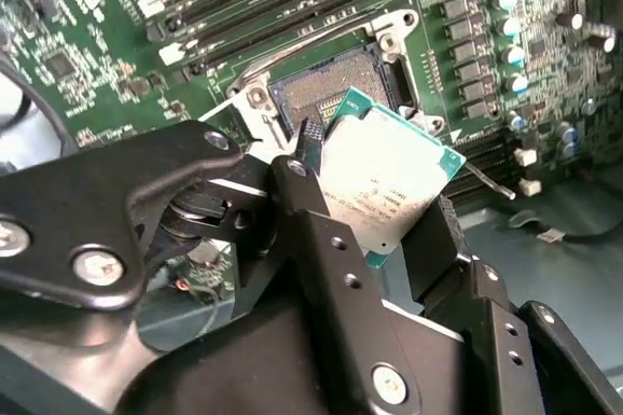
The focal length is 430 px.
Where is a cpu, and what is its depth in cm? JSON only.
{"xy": [390, 174], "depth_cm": 14.5}
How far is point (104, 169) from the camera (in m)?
0.078
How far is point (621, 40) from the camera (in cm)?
21.5
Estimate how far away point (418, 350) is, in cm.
8.6
